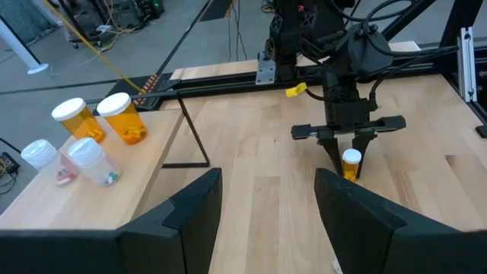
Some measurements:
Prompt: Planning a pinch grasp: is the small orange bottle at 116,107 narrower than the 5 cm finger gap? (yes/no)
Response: yes

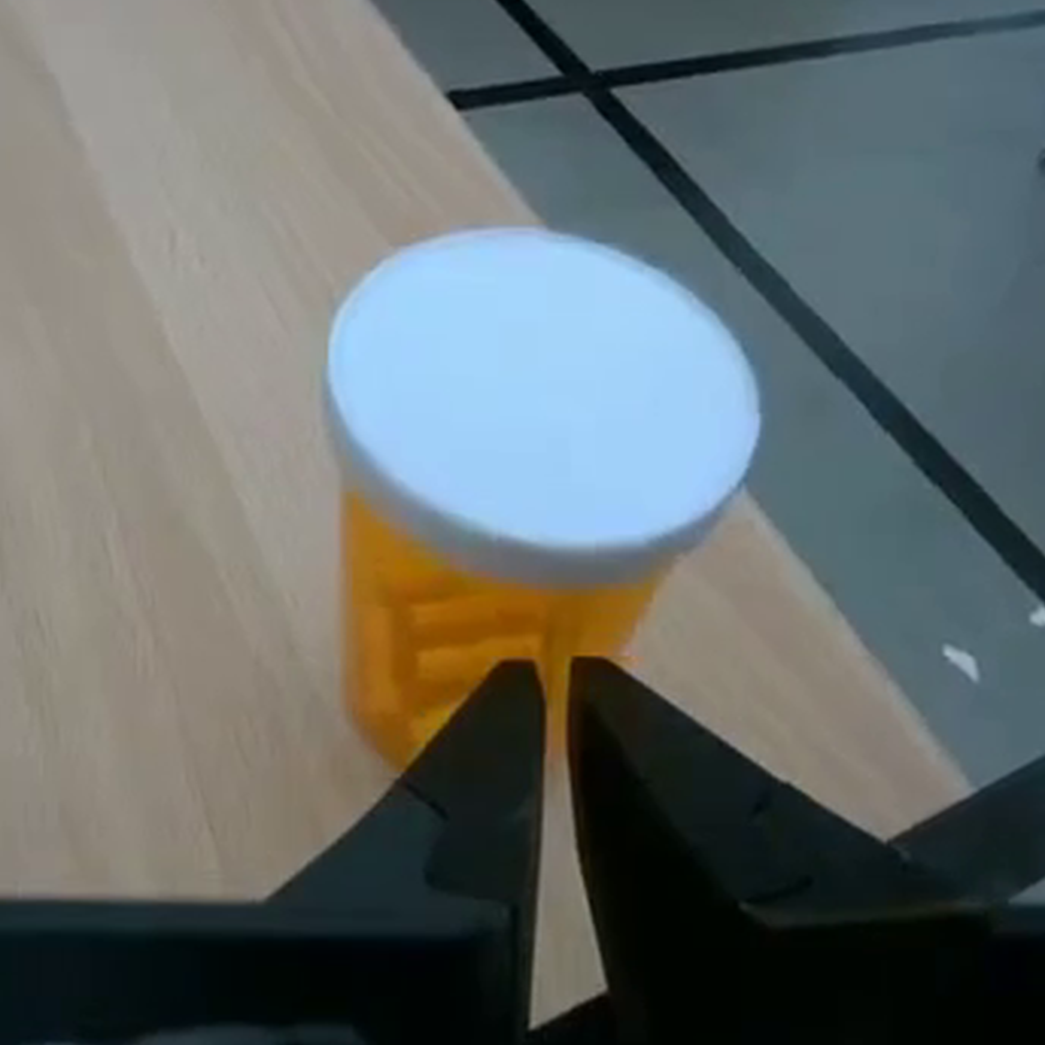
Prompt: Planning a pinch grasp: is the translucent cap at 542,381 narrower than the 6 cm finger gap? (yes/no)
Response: yes

